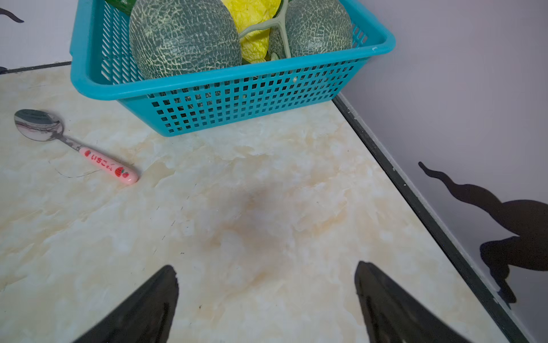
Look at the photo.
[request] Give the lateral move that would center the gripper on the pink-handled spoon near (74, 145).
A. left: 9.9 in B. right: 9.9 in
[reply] A
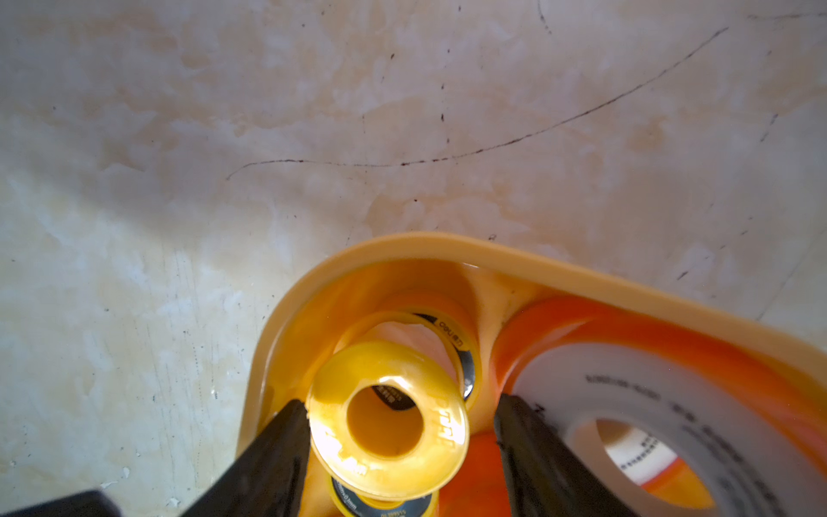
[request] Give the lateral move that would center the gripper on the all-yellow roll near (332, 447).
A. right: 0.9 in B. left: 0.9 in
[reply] B
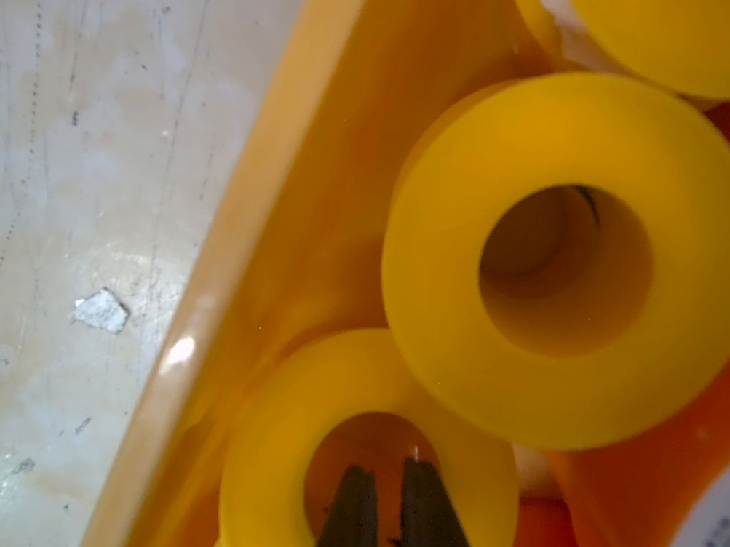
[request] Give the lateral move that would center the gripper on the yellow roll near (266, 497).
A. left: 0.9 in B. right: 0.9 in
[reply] A
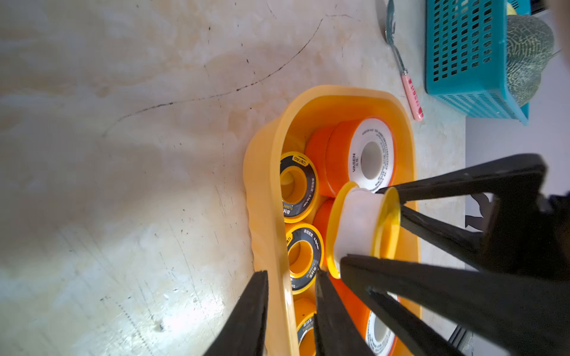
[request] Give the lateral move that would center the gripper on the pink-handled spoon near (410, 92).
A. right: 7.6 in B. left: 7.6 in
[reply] A
